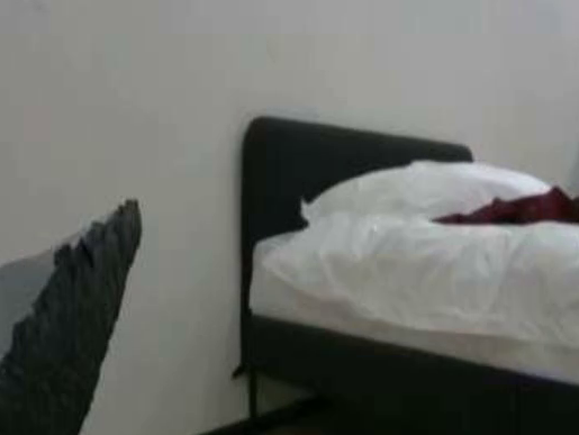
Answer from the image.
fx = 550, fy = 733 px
Estimate the camera's range to the spot at pixel (418, 7). Answer: 2.41 m
please estimate depth for the spot at pixel (399, 12) Answer: 2.32 m
Point to the bed, then give the depth in m. Answer: (457, 292), 1.17 m
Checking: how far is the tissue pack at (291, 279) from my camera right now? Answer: I don't see any tissue pack in this image.
